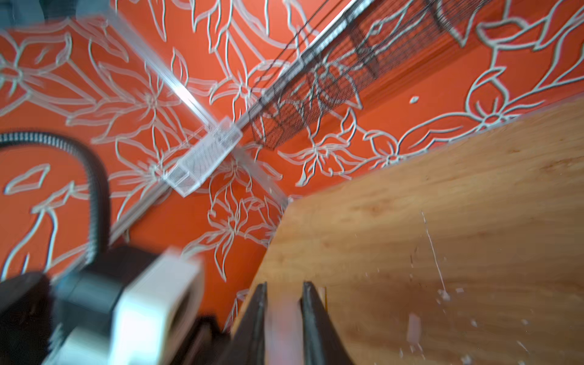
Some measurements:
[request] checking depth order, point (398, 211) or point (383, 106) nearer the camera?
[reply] point (398, 211)
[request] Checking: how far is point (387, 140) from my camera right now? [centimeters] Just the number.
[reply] 62.1
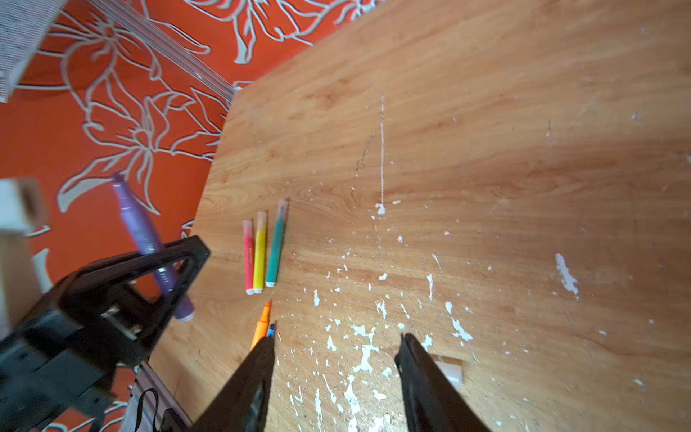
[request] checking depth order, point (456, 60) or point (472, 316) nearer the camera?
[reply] point (472, 316)
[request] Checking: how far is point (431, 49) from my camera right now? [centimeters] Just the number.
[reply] 33.0
